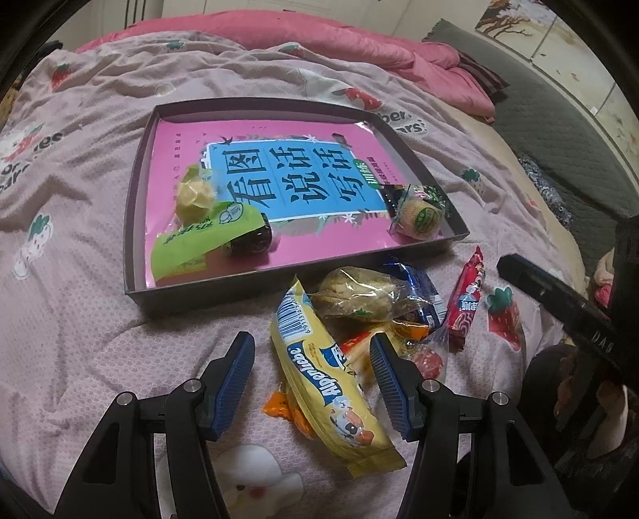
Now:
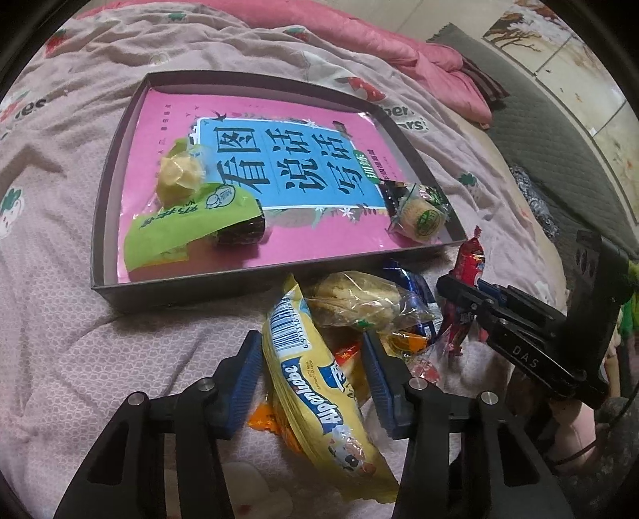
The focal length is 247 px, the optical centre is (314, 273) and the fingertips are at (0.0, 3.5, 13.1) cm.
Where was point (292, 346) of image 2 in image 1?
[296, 333]
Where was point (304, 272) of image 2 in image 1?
[310, 272]
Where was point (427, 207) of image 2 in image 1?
[423, 205]
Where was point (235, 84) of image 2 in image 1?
[238, 109]
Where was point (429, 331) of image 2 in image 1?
[431, 319]
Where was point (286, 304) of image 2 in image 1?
[290, 298]
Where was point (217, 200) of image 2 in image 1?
[228, 216]
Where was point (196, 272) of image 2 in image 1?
[212, 276]
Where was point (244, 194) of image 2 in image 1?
[251, 209]
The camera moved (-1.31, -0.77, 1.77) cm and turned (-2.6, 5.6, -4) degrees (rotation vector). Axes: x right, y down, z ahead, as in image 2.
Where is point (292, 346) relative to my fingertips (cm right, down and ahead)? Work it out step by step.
In image 1: (296, 333)
Lens distortion: too large to triangulate
Depth ≈ 10.2 cm
Right of the camera = (x − centre x) × depth ÷ focal length = (292 − 314) × 10.2 ÷ 247 = -0.9 cm
Down from the camera = (y − centre y) × depth ÷ focal length = (346 − 273) × 10.2 ÷ 247 = 3.0 cm
Offset = (right, down, depth) − fingertips = (-0.9, 3.0, 10.2) − (0.0, 3.5, 13.1) = (-0.9, -0.5, -2.9) cm
Would closing now pinch that exact spot? maybe
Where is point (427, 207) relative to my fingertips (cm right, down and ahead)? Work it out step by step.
In image 1: (423, 205)
Lens distortion: large, but it has little effect on this depth
With the camera's turn undone = (423, 205) rotated by (2.6, -5.6, 4) degrees = (401, 202)
Shift in x = 401 − 427 = -26 px
Pixels from centre = 401 − 314 = 87 px
Depth = (focal length × move right − pixels from centre × move ahead) ÷ shift = (247 × (-1.31) − 87 × 1.77) ÷ (-26) = (-323.57 − 153.99) ÷ (-26) = -477.56 ÷ (-26) = 18.4 cm
Right of the camera ≈ 9.3 cm
Down from the camera ≈ -5.5 cm
Offset = (right, down, depth) − fingertips = (9.3, -5.5, 18.4) − (0.0, 3.5, 13.1) = (9.3, -9.0, 5.3) cm
Would closing now pinch that exact spot? no
